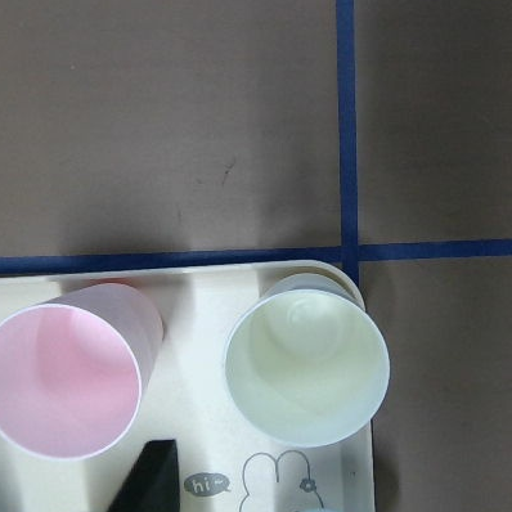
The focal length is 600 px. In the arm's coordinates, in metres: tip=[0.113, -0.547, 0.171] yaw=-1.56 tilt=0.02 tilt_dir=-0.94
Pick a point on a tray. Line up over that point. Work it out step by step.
Tray: pixel (246, 483)
Going straight down, the gripper lands at: (338, 300)
Gap right in the image ≈ -0.060 m
Gap up in the image ≈ -0.117 m
Image right, in the arm's axes = (cos(yaw), sin(yaw)) = (cos(-1.56), sin(-1.56)) = (0.011, -1.000)
Image up, in the arm's axes = (-sin(yaw), cos(yaw)) = (1.000, 0.011)
Move = gap right × image right + gap up × image up = -0.060 × (0.011, -1.000) + (-0.117) × (1.000, 0.011) = (-0.118, 0.059) m
Target = tip + move = (0.113, -0.547) + (-0.118, 0.059) = (-0.005, -0.488) m
Distance to move = √((-0.118)² + 0.059²) = 0.132 m
Lined up to begin with (within 0.02 m)? 0.132 ≥ 0.02, so no
